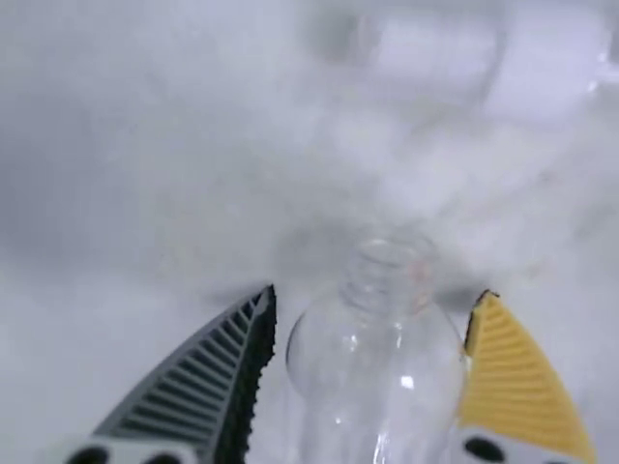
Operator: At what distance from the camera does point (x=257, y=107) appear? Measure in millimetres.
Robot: The camera is 107 millimetres from point (x=257, y=107).
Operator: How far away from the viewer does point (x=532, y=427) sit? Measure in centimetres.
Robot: Roughly 8.2 centimetres.
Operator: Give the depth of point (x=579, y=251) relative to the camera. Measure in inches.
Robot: Around 4.8 inches.
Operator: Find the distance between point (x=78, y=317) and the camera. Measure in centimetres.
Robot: Looks like 13.4 centimetres.
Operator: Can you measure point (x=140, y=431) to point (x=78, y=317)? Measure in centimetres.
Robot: approx 6.8 centimetres
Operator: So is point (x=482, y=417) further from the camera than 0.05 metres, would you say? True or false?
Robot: True
